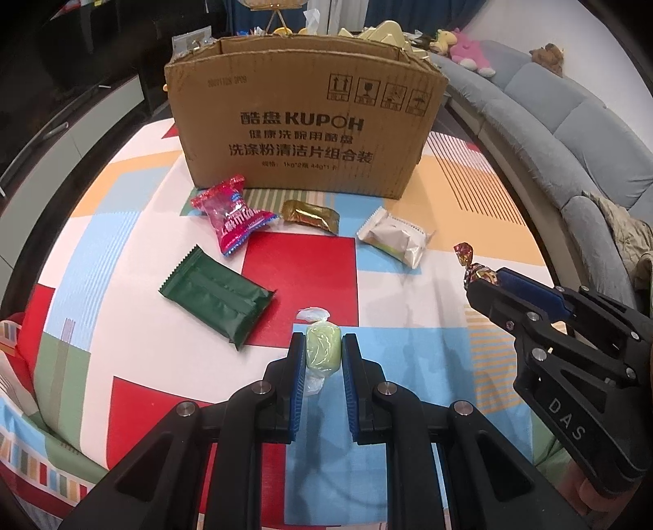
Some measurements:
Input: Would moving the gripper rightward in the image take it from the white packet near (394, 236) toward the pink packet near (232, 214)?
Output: No
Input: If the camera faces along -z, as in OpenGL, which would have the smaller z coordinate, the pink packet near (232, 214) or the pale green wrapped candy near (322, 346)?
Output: The pink packet
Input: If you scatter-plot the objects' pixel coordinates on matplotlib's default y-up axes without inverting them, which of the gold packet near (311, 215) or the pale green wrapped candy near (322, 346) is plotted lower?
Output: The gold packet
